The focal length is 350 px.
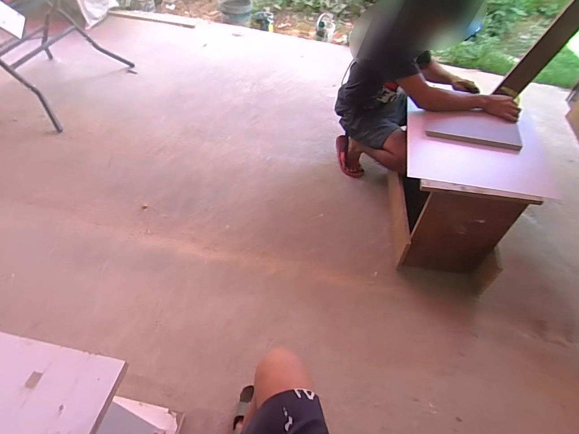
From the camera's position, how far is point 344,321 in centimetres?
125.7

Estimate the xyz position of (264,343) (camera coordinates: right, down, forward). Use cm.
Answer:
(-8.5, 42.5, 117.4)

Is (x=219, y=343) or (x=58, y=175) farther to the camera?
(x=58, y=175)

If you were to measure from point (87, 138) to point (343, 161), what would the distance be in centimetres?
151.0

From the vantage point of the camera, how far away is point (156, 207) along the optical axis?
5.543ft

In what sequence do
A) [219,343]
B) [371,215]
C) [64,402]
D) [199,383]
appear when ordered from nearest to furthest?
[64,402], [199,383], [219,343], [371,215]

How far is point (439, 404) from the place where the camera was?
1.050m

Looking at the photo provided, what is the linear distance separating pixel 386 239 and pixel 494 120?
0.644 metres

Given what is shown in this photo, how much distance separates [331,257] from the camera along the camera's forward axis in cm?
154.9

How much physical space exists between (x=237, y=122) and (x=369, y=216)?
3.277ft

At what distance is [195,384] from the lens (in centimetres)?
104.9

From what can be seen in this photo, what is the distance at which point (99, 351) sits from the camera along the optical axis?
1115 millimetres

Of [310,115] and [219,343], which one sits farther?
[310,115]

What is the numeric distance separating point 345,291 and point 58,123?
6.433ft

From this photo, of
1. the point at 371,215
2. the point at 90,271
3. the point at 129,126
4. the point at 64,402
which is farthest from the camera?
the point at 129,126

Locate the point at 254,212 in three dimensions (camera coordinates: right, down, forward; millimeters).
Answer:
(-170, -23, 1700)

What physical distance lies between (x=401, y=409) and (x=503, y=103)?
1.163 m

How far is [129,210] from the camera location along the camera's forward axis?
5.476 ft

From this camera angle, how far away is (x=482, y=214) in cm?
116.2

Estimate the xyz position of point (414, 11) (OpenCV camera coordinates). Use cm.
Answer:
(46.1, -76.0, 128.9)

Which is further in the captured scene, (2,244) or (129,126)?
(129,126)

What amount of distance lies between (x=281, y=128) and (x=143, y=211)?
0.915 meters

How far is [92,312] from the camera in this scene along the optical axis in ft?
4.095
